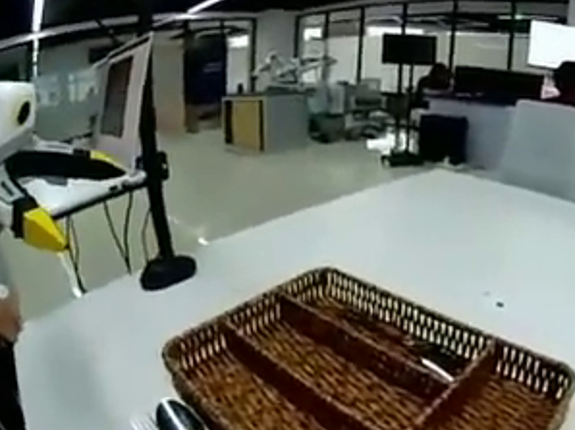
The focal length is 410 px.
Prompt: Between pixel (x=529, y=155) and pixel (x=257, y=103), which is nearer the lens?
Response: pixel (x=529, y=155)

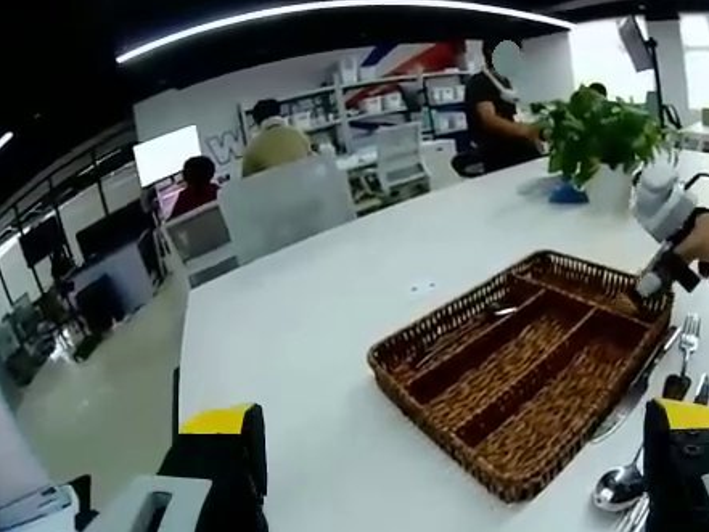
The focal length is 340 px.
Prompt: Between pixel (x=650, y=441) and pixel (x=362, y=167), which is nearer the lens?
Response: pixel (x=650, y=441)

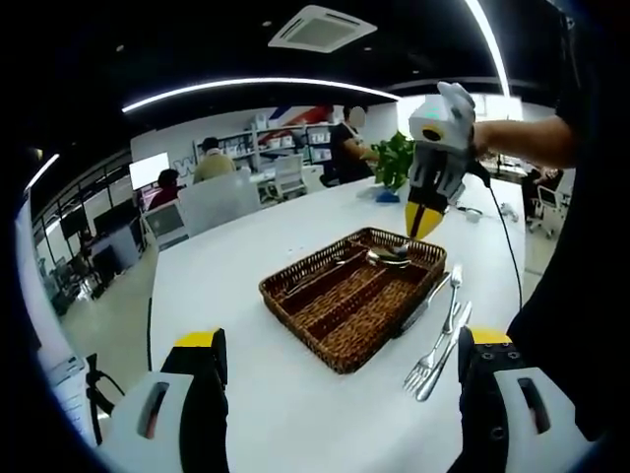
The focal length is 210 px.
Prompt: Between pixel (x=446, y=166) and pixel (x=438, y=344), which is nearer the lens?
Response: pixel (x=446, y=166)

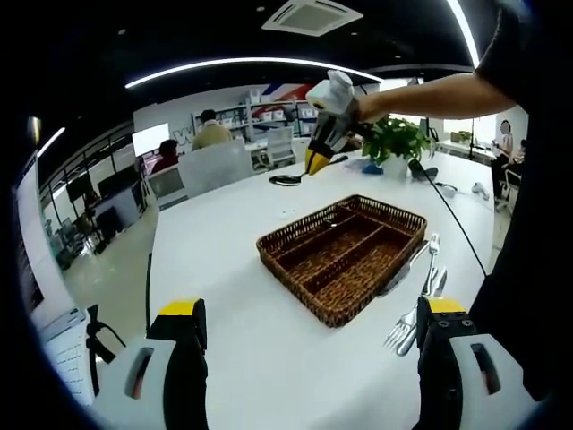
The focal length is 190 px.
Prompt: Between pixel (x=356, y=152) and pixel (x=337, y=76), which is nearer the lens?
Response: pixel (x=337, y=76)

